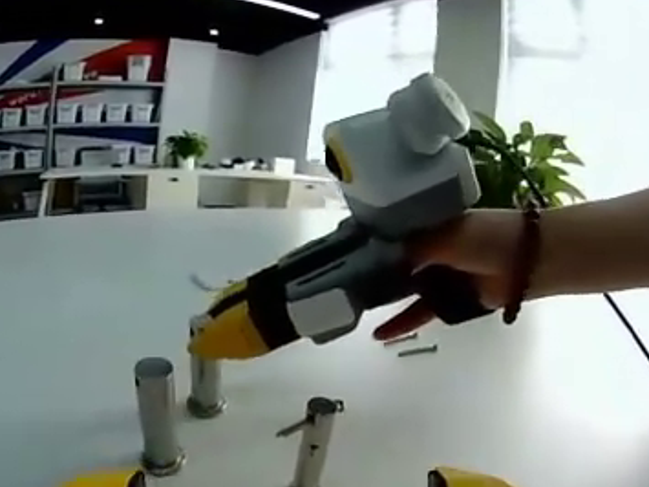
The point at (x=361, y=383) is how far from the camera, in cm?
29.6 cm
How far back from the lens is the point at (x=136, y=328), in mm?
323 mm
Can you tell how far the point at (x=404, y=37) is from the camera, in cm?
329.1 cm
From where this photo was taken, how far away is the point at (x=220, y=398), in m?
0.234 m
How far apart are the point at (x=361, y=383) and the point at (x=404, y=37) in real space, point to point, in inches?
147.2 in
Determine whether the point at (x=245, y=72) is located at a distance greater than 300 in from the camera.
no
